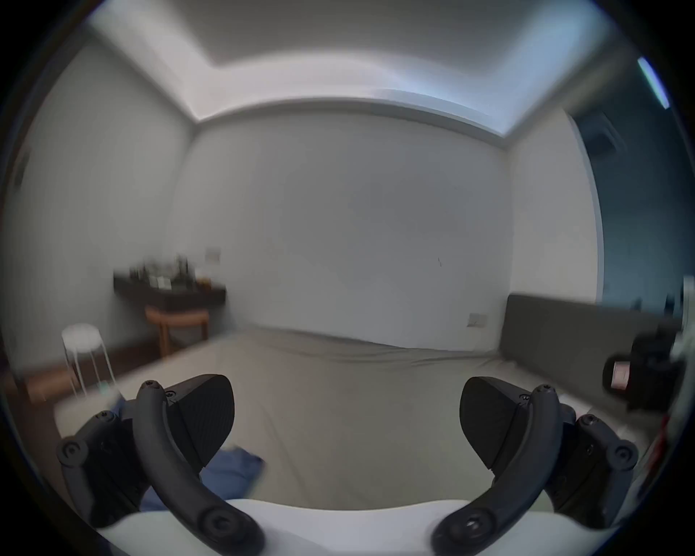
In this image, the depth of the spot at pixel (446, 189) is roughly 1.381m.
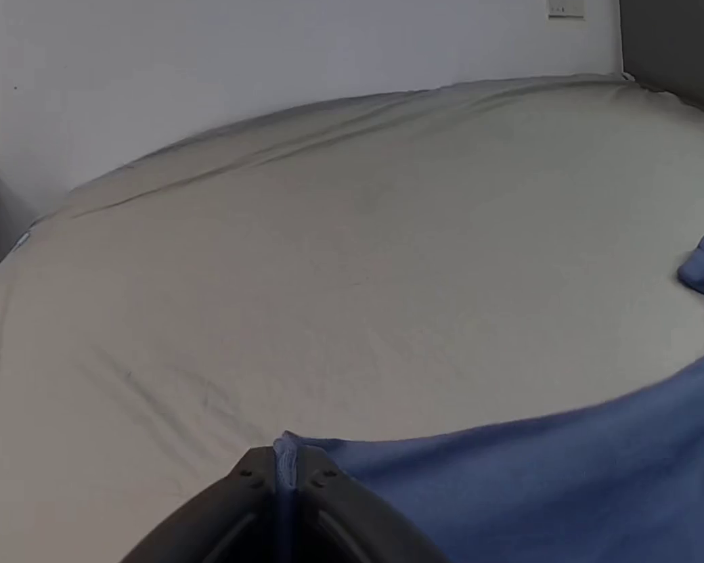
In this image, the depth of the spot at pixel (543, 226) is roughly 0.425m.
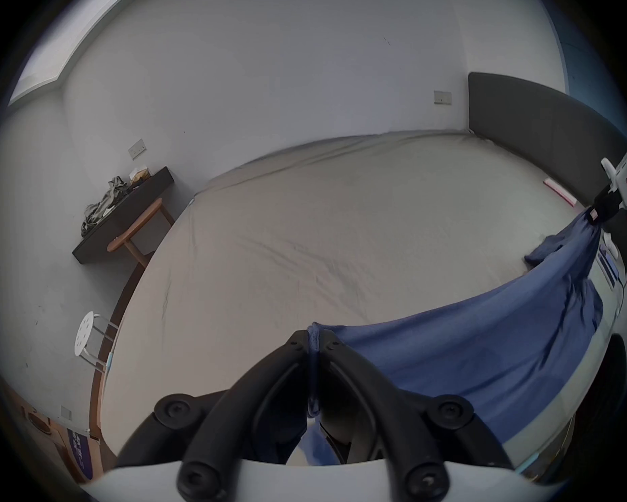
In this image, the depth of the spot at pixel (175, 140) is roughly 0.923m.
